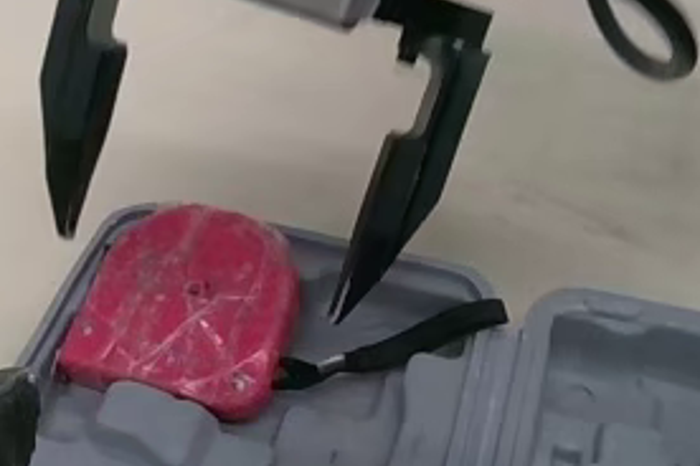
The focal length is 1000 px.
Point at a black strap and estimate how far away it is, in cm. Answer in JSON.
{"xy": [455, 325], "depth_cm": 27.2}
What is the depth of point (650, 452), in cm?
24.6
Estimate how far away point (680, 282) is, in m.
0.306
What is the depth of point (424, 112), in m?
0.248
